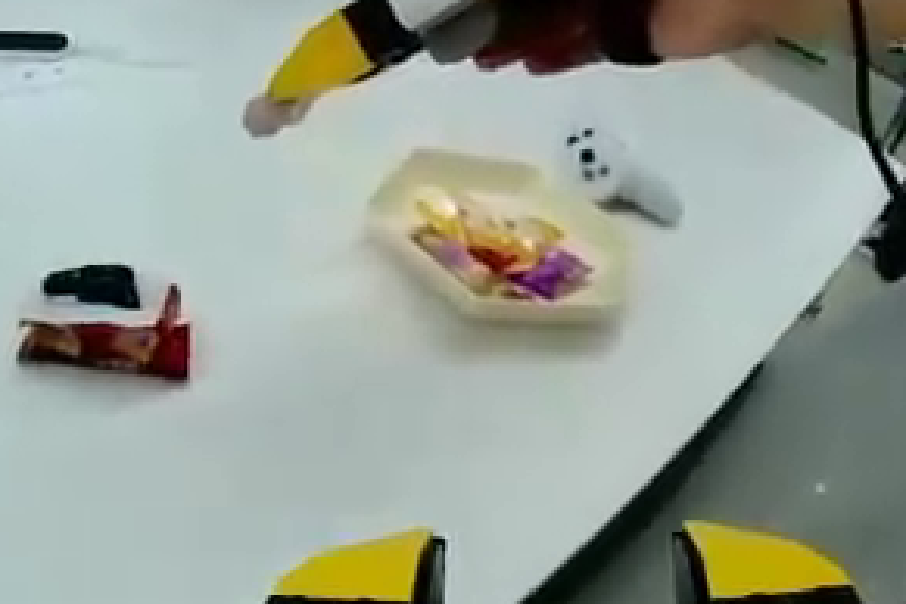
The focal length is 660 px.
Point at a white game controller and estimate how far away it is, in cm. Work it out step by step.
Position in the image: (605, 169)
Endpoints: (566, 138), (672, 225)
Span in the image = sqrt((672 - 566)^2 + (225 - 138)^2) = 137 px
Actual span: about 13.9 cm
Distance from the camera = focal length * actual span / span in the image = 660 * 13.9 / 137 = 67.0 cm
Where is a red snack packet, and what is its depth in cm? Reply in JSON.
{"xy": [154, 347], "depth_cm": 28.4}
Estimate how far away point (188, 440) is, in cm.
27.1
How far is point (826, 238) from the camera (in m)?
0.83
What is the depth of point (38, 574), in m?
0.18
